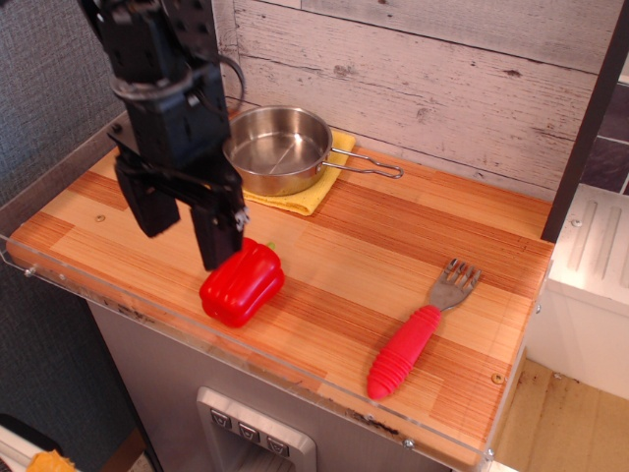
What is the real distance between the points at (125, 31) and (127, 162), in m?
0.094
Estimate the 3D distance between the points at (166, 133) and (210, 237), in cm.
6.0
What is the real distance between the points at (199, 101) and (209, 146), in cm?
2.8
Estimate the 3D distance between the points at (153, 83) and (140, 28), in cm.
2.7
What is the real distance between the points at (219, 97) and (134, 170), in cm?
7.1
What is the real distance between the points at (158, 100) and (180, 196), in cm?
6.7
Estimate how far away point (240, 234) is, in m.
0.351
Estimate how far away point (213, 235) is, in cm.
32.5
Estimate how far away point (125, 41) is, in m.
0.280
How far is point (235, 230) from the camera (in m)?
0.352
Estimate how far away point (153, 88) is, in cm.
29.1
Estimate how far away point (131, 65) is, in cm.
28.7
